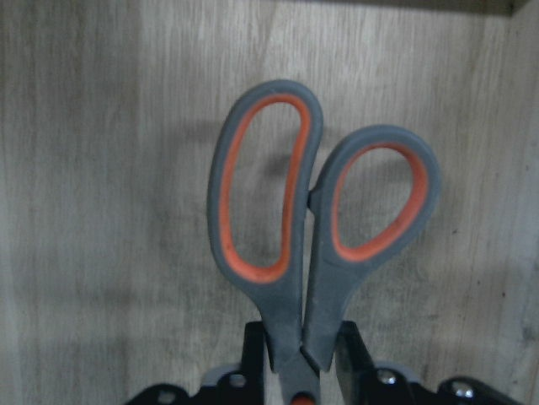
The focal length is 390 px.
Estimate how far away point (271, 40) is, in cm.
15.8
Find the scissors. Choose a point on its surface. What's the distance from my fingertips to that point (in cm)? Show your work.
Where the fingertips would meet: at (300, 345), depth ~ 16.0 cm
Scissors: at (300, 343), depth ~ 14.2 cm
Forward = object depth - fingertip depth = 14.2 - 16.0 = -1.8 cm
Right of the fingertips ~ -0.1 cm
Down from the fingertips ~ -0.7 cm
Straight-line distance = sqrt(forward**2 + right**2 + down**2) = sqrt((-1.8)**2 + (-0.1)**2 + (-0.7)**2) = 1.9 cm
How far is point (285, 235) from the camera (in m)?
0.139
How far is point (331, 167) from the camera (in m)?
0.134
